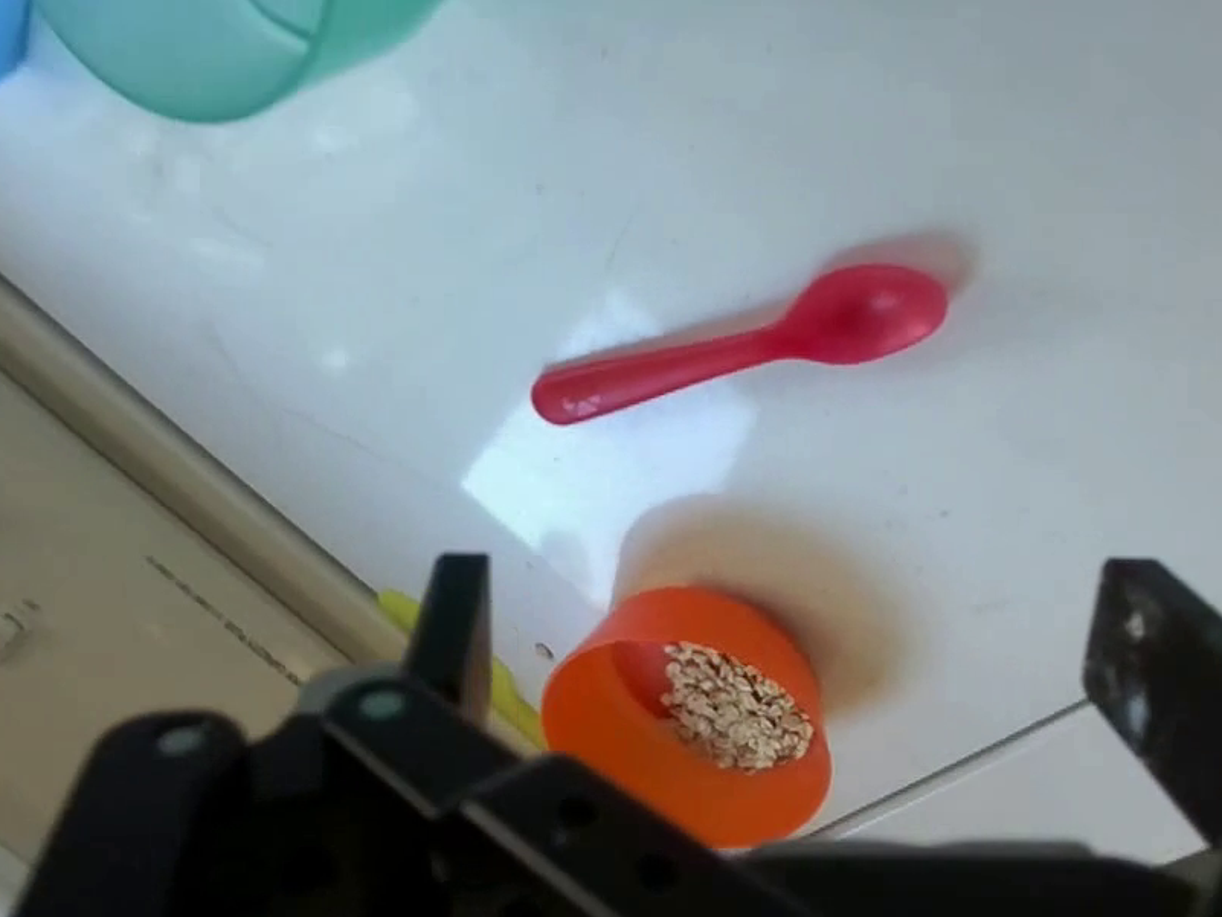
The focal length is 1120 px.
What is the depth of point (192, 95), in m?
0.25
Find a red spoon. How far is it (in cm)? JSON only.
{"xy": [867, 307], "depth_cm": 36.7}
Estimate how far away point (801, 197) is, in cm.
36.2
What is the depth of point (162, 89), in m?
0.25
